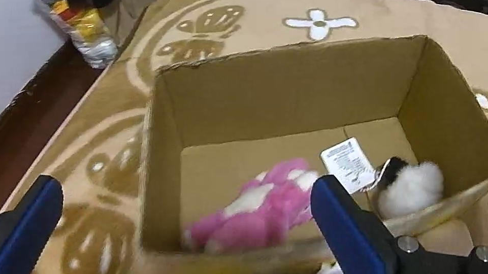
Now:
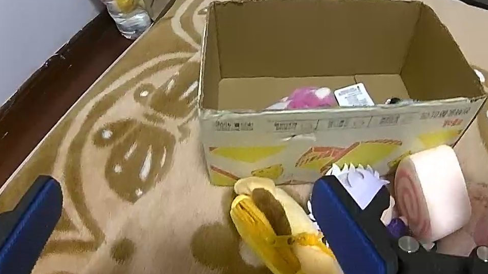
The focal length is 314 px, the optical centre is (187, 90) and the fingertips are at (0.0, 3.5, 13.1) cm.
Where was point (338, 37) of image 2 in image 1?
[323, 89]
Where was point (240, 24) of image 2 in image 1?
[198, 88]
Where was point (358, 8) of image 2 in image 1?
[348, 54]
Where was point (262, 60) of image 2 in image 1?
[230, 124]
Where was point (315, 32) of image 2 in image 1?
[293, 88]
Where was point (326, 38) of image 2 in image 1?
[308, 93]
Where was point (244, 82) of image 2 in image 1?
[210, 151]
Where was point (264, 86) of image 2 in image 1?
[234, 154]
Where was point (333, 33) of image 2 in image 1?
[316, 87]
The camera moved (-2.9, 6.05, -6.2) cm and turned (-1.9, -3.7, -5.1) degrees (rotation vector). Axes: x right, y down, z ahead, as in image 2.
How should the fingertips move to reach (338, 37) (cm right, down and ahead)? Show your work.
Match in image 1: (323, 89)
Lens distortion: too large to triangulate
Depth by eye ≈ 31.3 cm
Right of the camera ≈ 16.7 cm
Down from the camera ≈ -5.9 cm
Offset = (right, down, depth) - fingertips = (16.7, -5.9, 31.3) - (0.0, 3.5, 13.1) = (16.7, -9.4, 18.2) cm
If I closed now, would that point be between the fingertips? no
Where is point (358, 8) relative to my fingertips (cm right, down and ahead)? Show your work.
Match in image 1: (348, 54)
Lens distortion: too large to triangulate
Depth by eye ≈ 28.4 cm
Right of the camera ≈ 17.9 cm
Down from the camera ≈ -8.6 cm
Offset = (right, down, depth) - fingertips = (17.9, -8.6, 28.4) - (0.0, 3.5, 13.1) = (17.9, -12.1, 15.3) cm
If I closed now, would that point be between the fingertips? no
